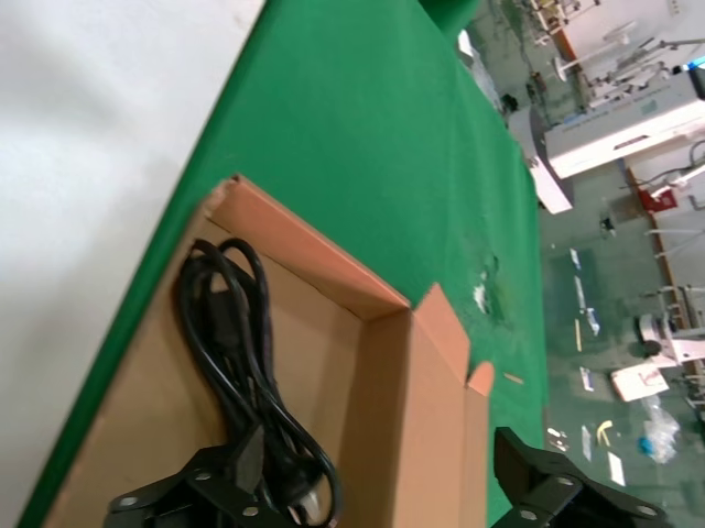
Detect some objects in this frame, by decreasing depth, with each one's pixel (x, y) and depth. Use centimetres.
- red object: [666, 200]; 676.8 cm
- clear plastic bag: [661, 430]; 400.4 cm
- white machine: [673, 107]; 235.9 cm
- green cloth: [362, 119]; 46.8 cm
- cardboard box: [382, 385]; 33.4 cm
- black power cable: [223, 300]; 25.6 cm

